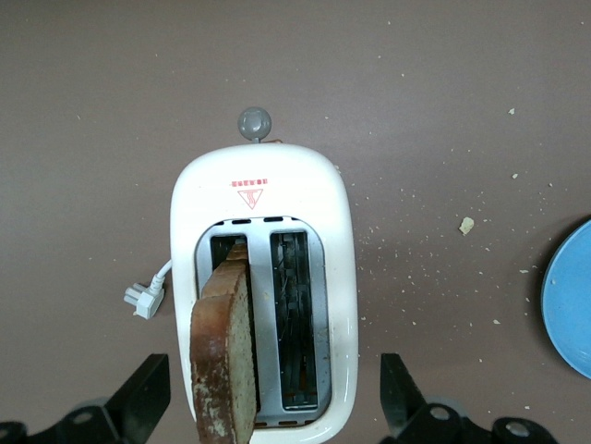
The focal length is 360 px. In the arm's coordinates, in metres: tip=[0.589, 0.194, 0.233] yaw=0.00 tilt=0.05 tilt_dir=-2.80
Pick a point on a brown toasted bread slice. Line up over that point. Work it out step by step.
Brown toasted bread slice: at (225, 350)
Where the gripper would land: (291, 296)
Gap right in the picture ≈ -0.027 m
Gap up in the picture ≈ 0.001 m
Picture right, in the arm's axes = (cos(yaw), sin(yaw)) = (cos(0.00), sin(0.00)) = (1.000, 0.000)
Picture up, in the arm's axes = (-sin(yaw), cos(yaw)) = (0.000, 1.000)
Move = gap right * picture right + gap up * picture up = -0.027 * (1.000, 0.000) + 0.001 * (0.000, 1.000) = (-0.027, 0.001) m
Goal = tip + move = (0.589, 0.194) + (-0.027, 0.001) = (0.562, 0.195) m
Length of the move = sqrt((-0.027)^2 + 0.001^2) = 0.027 m
Lined up already (within 0.02 m)? 0.027 >= 0.02, so no
